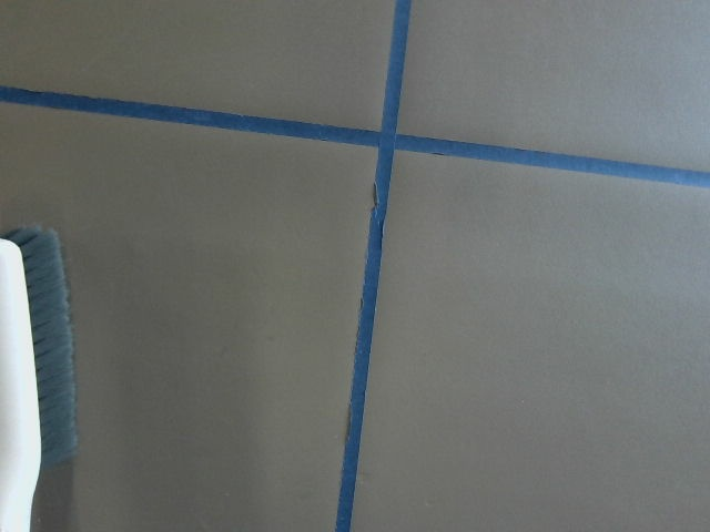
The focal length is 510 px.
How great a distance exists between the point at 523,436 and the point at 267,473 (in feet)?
0.58

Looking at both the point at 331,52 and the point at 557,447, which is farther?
the point at 557,447

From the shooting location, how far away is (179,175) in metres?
0.33

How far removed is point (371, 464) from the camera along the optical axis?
352 millimetres

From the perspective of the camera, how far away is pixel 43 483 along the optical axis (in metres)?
0.34

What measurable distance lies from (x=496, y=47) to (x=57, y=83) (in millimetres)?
284

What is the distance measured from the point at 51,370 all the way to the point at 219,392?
110 mm

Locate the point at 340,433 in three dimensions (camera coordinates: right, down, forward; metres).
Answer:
(-0.011, 0.116, 0.349)

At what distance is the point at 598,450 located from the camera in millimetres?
360

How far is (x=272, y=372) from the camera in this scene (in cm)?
34.4

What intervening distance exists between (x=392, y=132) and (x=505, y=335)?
15.7 centimetres

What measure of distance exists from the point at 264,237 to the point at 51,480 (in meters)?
0.22

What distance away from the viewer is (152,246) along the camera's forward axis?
335mm

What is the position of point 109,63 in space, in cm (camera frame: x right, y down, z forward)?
(-15.7, -12.8, 32.5)

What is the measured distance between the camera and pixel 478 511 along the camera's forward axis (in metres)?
0.36

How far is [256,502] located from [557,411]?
216 mm

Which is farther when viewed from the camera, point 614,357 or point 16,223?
point 614,357

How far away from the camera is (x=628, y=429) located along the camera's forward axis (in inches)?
14.19

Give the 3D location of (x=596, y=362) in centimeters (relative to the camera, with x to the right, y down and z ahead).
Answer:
(16.6, 6.9, 35.6)

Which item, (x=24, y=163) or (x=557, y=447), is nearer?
(x=24, y=163)

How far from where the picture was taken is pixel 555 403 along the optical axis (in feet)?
1.17
